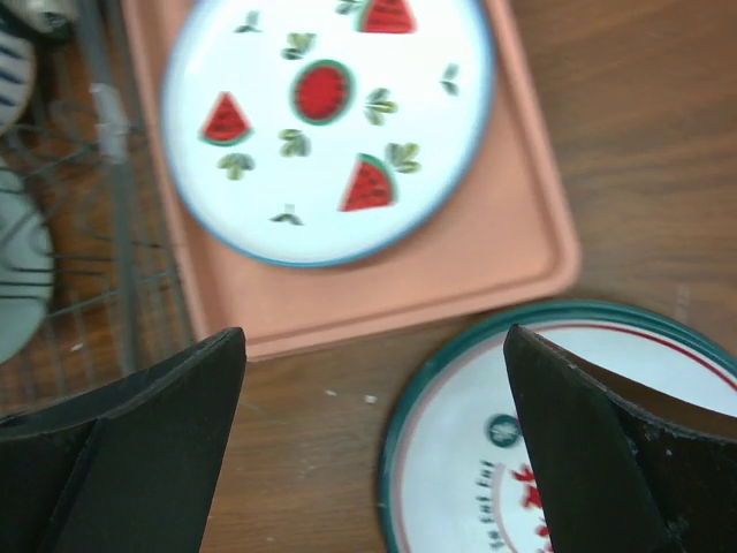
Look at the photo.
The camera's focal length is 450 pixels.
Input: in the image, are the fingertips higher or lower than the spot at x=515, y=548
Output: higher
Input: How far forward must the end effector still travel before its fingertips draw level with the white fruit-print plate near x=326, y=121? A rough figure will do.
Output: 17cm
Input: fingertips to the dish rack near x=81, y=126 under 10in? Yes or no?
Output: no
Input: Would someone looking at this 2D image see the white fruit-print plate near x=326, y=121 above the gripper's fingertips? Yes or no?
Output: yes
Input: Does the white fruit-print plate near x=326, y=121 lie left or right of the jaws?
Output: left
